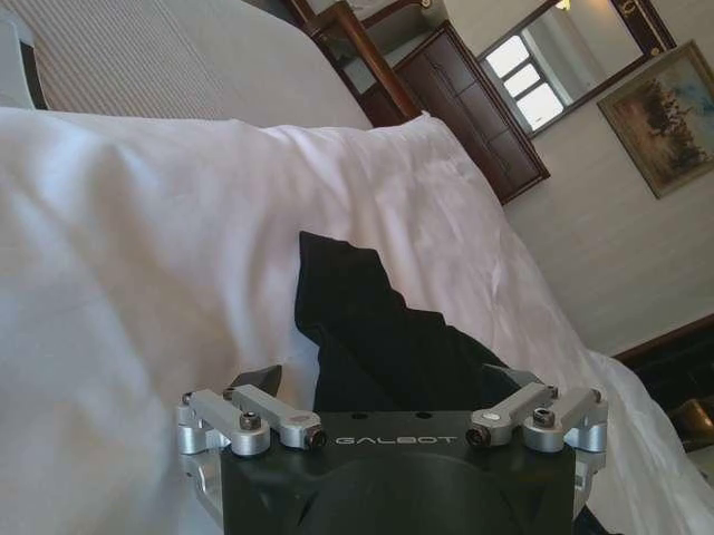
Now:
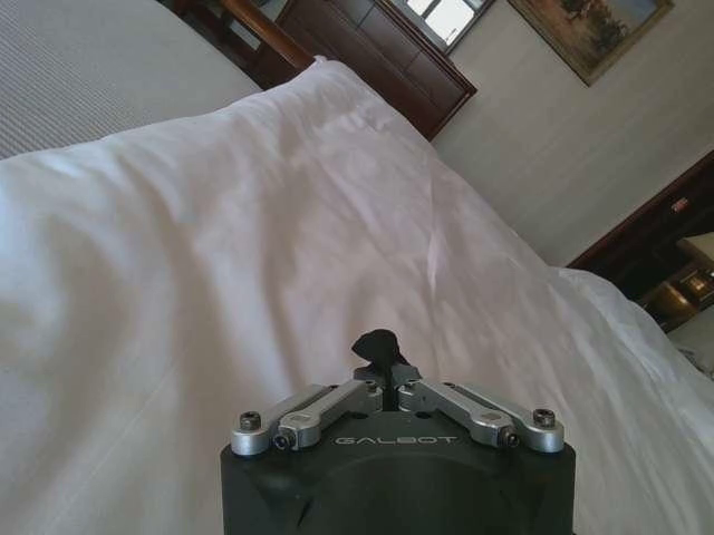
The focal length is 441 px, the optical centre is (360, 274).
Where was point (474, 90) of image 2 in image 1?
[548, 175]
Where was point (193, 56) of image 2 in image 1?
[331, 87]
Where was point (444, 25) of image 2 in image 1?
[532, 112]
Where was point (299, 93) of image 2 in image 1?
[416, 134]
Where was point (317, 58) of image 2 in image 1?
[423, 112]
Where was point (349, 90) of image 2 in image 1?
[448, 144]
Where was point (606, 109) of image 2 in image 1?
[670, 224]
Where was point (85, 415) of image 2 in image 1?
[355, 242]
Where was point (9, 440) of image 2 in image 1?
[339, 234]
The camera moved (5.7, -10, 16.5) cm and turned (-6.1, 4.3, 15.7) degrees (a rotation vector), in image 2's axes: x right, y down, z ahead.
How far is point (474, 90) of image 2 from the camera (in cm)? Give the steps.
In image 1: (548, 175)
Lens distortion: small
Corrected for the turn = (548, 175) rotated by (6.1, -4.3, -15.7) degrees = (476, 84)
Disparity in y = 84 - 90 = -6 px, too small to triangulate
Depth ~ 259.5 cm
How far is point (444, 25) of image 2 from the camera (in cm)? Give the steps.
In image 1: (532, 112)
Lens distortion: small
Corrected for the turn = (532, 112) rotated by (6.1, -4.3, -15.7) degrees = (445, 23)
Disparity in y = 23 - 25 = -2 px, too small to triangulate
Depth ~ 283.4 cm
